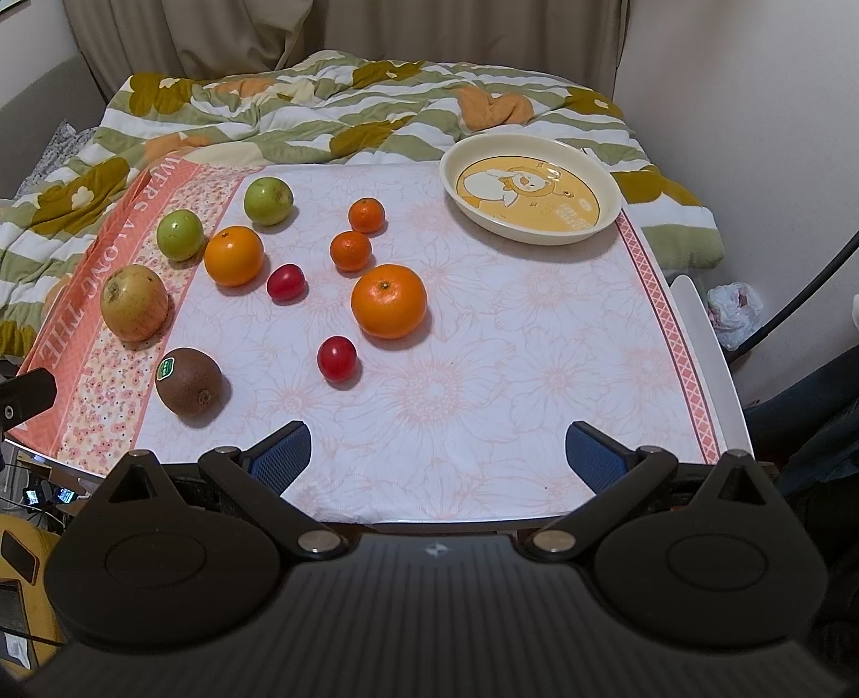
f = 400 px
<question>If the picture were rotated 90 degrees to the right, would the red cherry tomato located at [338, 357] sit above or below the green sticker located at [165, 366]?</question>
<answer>below</answer>
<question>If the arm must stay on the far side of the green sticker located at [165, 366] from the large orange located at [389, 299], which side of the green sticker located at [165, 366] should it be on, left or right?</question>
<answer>left</answer>
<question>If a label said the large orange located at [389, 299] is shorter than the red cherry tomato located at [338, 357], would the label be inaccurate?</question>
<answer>yes</answer>
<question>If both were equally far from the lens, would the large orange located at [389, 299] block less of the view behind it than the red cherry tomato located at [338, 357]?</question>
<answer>no</answer>
